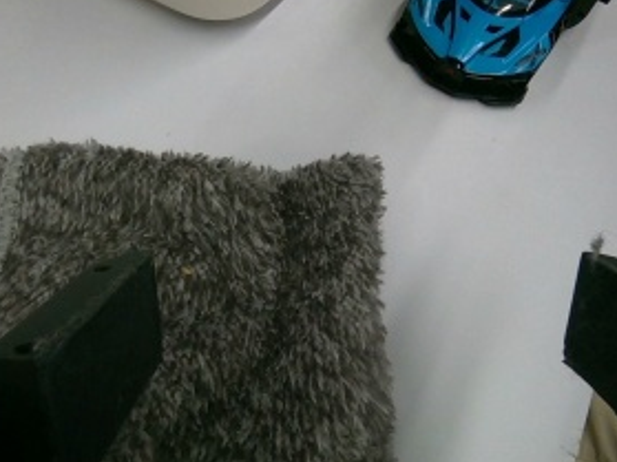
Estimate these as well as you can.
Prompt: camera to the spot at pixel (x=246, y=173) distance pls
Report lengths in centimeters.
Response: Somewhere near 15.3cm.

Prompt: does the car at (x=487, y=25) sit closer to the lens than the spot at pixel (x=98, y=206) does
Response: no

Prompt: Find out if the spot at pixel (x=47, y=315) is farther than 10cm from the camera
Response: no

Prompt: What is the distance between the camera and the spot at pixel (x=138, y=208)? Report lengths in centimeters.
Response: 14.2cm, roughly.

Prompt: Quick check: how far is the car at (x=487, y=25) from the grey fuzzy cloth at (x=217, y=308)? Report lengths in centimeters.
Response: Somewhere around 16.7cm.

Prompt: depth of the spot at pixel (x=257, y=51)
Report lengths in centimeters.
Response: 21.5cm or so.

